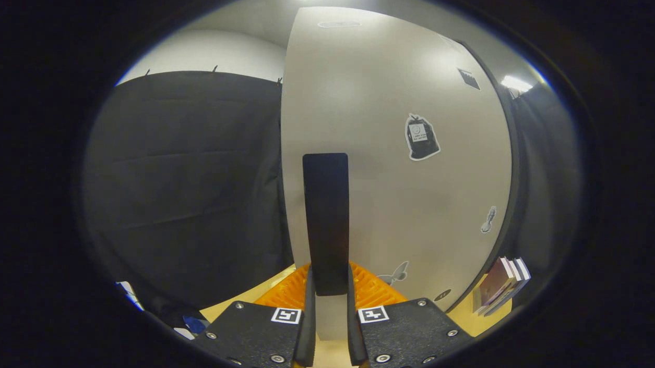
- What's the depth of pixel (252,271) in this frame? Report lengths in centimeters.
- about 101.3 cm
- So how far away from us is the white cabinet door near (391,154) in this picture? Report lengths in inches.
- about 5.9 in
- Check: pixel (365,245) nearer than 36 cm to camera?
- yes
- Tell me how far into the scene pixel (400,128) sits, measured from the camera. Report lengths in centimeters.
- about 14.8 cm
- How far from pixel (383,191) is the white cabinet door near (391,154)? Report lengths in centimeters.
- about 4.0 cm
